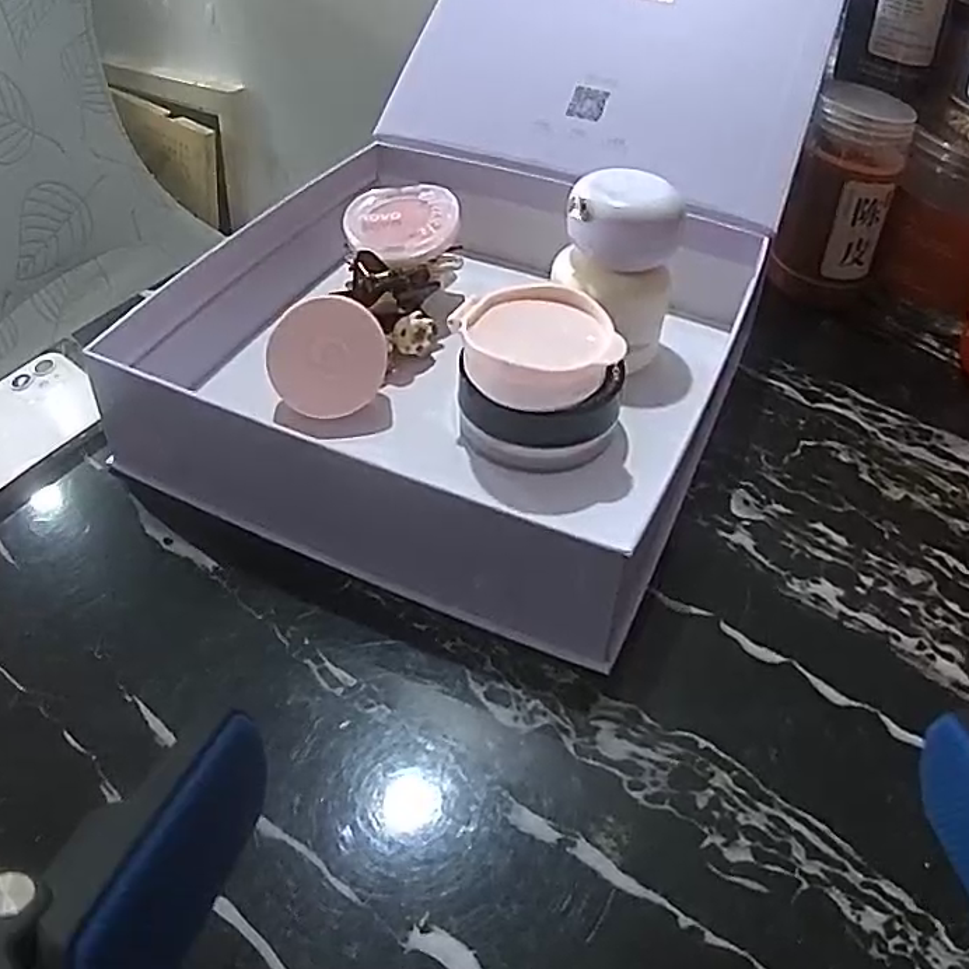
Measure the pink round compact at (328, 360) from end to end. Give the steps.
Physical size ~ 5.1 cm
Opposite edges: (294, 305), (359, 410)
Size in the image = sqrt((359 - 294)**2 + (410 - 305)**2) = 123 px
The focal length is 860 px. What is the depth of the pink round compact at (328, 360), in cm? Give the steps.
Depth = focal length * physical size / size in the image = 860 * 5.1 / 123 = 35.7 cm
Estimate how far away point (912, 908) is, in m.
0.230
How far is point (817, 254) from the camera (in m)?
0.451
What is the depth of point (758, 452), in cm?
37.8
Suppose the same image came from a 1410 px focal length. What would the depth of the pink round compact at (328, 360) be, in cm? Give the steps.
Depth = focal length * physical size / size in the image = 1410 * 5.1 / 123 = 58.5 cm
